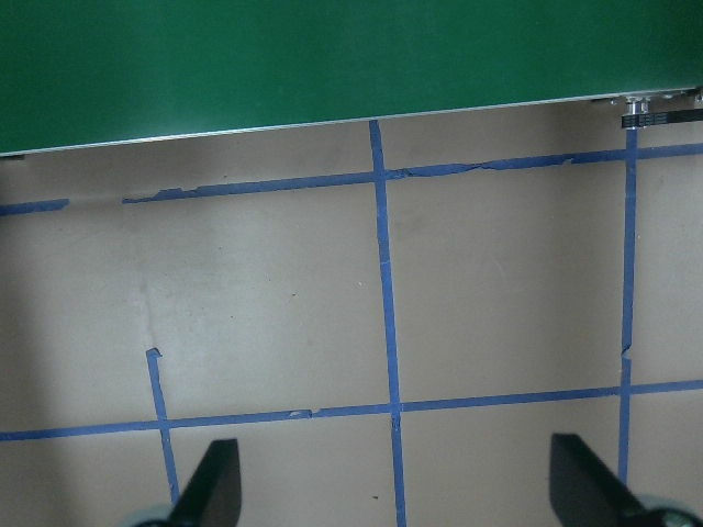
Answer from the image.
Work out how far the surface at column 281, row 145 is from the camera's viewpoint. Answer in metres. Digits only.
0.493
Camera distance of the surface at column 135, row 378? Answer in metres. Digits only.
0.544
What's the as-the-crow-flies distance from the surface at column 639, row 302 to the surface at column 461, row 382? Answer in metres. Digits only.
0.200
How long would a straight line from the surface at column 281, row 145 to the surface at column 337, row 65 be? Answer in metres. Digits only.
0.115
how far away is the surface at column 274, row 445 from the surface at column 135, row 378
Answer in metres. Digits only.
0.166
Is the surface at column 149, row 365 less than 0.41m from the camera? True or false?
False
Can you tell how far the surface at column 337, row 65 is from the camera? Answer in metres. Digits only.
0.403
